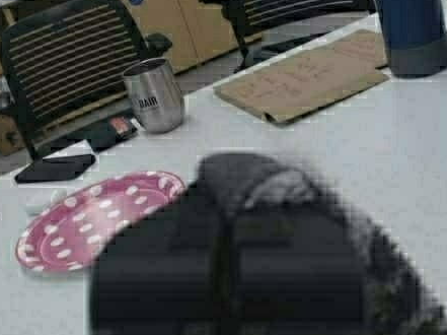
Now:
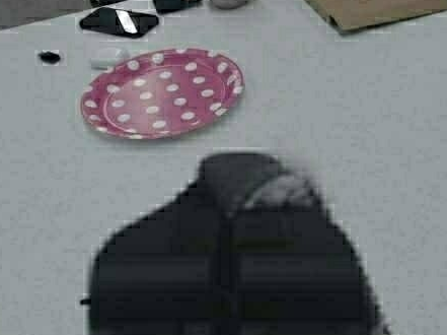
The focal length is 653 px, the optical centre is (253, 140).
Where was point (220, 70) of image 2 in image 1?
[162, 186]
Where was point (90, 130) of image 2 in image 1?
[27, 273]
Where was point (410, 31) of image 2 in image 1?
[348, 109]
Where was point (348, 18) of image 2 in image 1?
[282, 110]
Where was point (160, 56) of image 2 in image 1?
[98, 187]
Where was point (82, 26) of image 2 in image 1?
[17, 181]
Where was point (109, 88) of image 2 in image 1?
[47, 229]
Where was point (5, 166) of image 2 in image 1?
out of view
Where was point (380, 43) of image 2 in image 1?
[320, 125]
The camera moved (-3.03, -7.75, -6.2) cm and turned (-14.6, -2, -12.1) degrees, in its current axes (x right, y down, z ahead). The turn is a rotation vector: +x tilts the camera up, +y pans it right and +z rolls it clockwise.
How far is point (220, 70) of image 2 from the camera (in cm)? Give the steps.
Same point in image 1: (162, 186)
Lens distortion: small
Without the rotation = (162, 186) rotated by (14.6, 2, 12.1) degrees = (194, 1)
Shift in y = 1 - 70 = -69 px
Pixels from centre = 1 - 140 = -139 px
Depth = (focal length * move down - pixels from centre * move ahead) / shift = (653 * (-7.75) - (-139) * (-6.2)) / (-69) = (-5060.75 - 861.8) / (-69) = -5922.55 / (-69) = 85.8 cm
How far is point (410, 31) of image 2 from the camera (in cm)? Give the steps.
Same point in image 1: (348, 109)
Lens distortion: small
Without the rotation = (348, 109) rotated by (14.6, 2, 12.1) degrees = (399, -38)
Shift in y = -38 - 31 = -69 px
Pixels from centre = -38 - 140 = -178 px
Depth = (focal length * move down - pixels from centre * move ahead) / shift = (653 * (-7.75) - (-178) * (-6.2)) / (-69) = (-5060.75 - 1103.6) / (-69) = -6164.35 / (-69) = 89.3 cm
